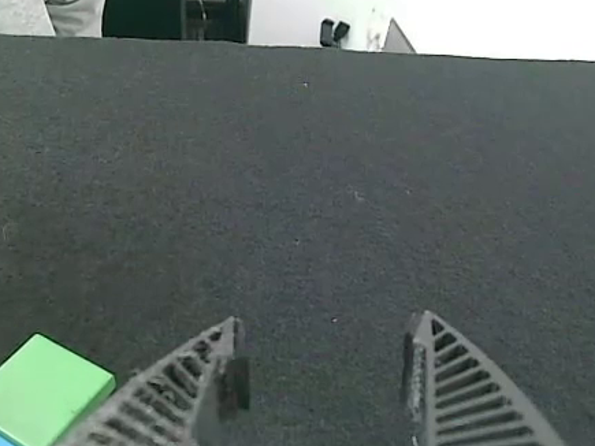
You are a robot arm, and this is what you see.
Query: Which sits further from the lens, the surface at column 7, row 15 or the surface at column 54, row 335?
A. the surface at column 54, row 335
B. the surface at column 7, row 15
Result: B
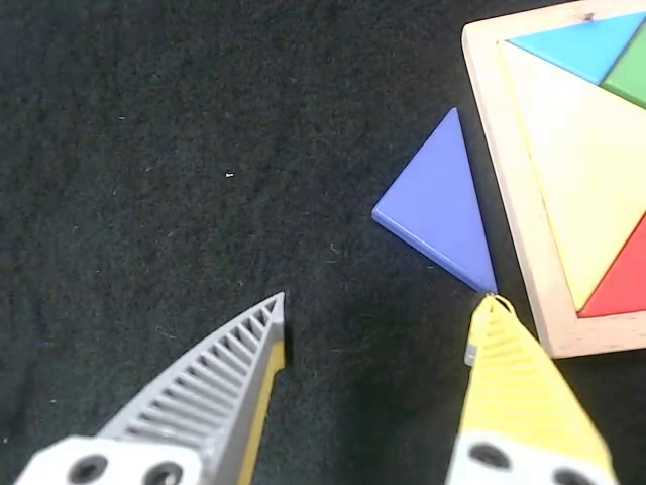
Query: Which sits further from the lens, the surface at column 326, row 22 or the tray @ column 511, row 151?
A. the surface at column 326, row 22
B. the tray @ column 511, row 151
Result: A
